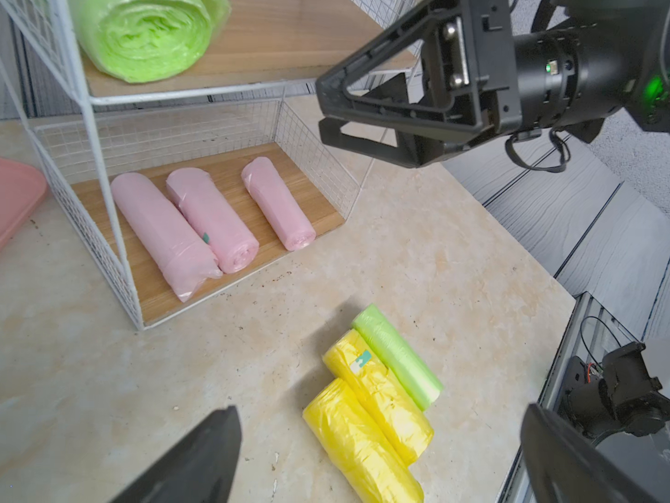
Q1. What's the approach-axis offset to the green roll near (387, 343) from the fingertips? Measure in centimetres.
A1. 21.2 cm ahead.

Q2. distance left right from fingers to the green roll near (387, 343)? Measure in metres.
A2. Should be 0.018 m to the right.

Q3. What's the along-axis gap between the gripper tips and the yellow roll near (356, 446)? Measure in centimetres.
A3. 11.6 cm ahead.

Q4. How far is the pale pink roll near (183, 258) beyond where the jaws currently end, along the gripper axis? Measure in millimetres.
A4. 207 mm or so.

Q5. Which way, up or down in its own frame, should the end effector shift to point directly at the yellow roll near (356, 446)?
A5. In gripper coordinates, pointing straight at the yellow roll near (356, 446) requires the gripper to move down.

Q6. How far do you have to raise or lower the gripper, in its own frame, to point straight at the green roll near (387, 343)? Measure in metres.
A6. The gripper's vertical error to the green roll near (387, 343), expressed in its own frame, is 0.176 m down.

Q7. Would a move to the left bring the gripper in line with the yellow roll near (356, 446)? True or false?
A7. True

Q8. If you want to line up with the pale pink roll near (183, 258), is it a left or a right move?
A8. Left.

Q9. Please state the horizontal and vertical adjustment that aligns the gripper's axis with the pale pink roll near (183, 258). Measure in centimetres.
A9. Move 18.8 cm to the left and 6.6 cm down.

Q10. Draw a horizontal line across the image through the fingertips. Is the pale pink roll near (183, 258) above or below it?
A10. The pale pink roll near (183, 258) appears above the fingertips in the image.

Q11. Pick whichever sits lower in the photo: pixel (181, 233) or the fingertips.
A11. The fingertips are lower in the photo.

